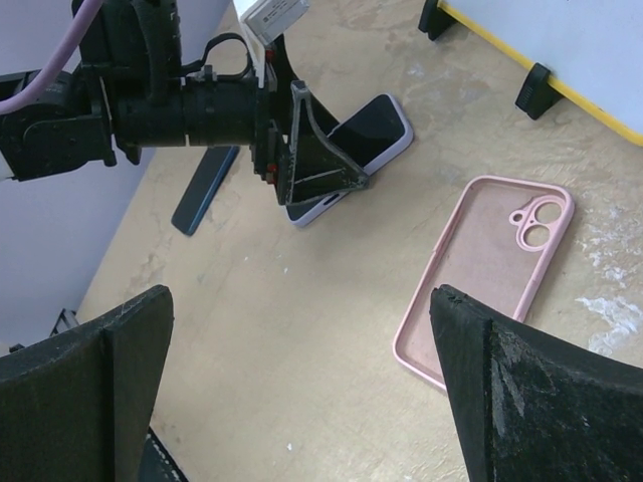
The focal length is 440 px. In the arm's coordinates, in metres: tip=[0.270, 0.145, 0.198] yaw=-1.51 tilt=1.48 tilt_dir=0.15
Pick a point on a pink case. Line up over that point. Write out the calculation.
Pink case: at (488, 258)
Going straight down, the gripper lands at: (507, 388)
Offset right in the image ~ 0.009 m, after correcting for the viewing angle (in raw pixels, the point is left of the landing spot)
Offset up in the image ~ 0.088 m
Image right, in the arm's axes = (cos(yaw), sin(yaw)) = (cos(-1.51), sin(-1.51)) = (0.061, -0.998)
Image up, in the arm's axes = (-sin(yaw), cos(yaw)) = (0.998, 0.061)
Move = offset right * image right + offset up * image up = 0.009 * (0.061, -0.998) + 0.088 * (0.998, 0.061) = (0.088, -0.004) m
Target = tip + move = (0.270, 0.145) + (0.088, -0.004) = (0.358, 0.141) m
Distance to move = sqrt(0.088**2 + (-0.004)**2) = 0.088 m
Lined up already (within 0.02 m)? 0.088 >= 0.02, so no
